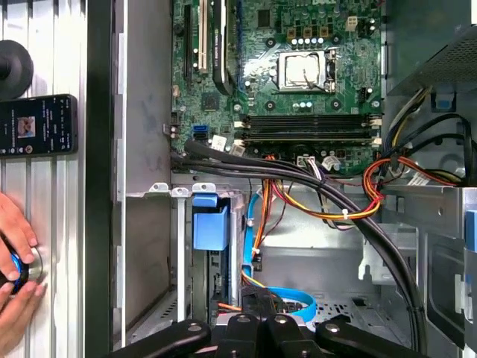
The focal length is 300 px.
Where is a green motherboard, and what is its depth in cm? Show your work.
Pixel: (277, 77)
Edges: (172, 87), (380, 87)
Size in the image = 380 - 172 = 208 px
Physical size ≈ 24.1 cm
Distance from the camera = focal length * physical size / size in the image = 300 * 24.1 / 208 = 34.8 cm
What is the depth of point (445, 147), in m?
0.328
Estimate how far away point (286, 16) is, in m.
0.342
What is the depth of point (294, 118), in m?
0.334
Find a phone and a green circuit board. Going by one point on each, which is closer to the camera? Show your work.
Phone: pixel (39, 126), depth ≈ 38.7 cm
Green circuit board: pixel (267, 29), depth ≈ 34.5 cm
Depths: 34.5 < 38.7
Closer to the camera: green circuit board
